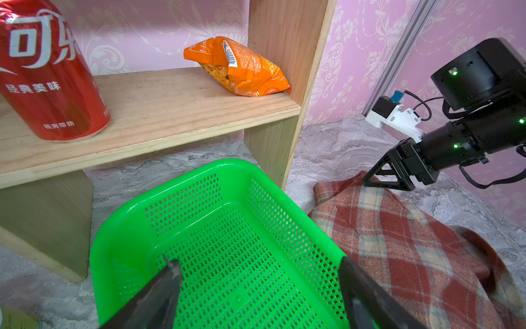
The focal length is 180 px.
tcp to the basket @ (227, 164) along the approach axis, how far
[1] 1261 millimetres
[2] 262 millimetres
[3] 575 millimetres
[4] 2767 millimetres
2
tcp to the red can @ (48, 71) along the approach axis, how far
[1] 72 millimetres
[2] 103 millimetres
2
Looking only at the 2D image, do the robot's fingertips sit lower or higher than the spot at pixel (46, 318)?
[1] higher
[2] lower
1
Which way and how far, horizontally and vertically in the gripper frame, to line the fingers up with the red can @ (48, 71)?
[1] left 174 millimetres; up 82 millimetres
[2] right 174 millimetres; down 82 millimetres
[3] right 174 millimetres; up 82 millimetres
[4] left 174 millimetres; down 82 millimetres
1
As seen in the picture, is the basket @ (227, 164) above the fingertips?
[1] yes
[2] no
1
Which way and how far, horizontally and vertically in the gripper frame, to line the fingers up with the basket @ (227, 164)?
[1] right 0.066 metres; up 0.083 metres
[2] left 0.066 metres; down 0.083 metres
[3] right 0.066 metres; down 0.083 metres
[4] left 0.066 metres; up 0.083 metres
2
